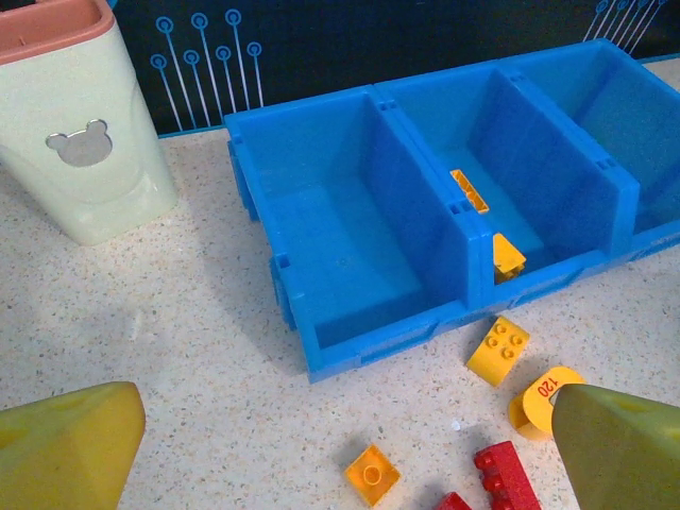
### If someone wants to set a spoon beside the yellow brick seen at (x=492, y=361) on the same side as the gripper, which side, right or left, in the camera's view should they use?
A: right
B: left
B

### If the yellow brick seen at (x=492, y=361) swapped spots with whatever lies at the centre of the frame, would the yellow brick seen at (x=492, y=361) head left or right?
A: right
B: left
B

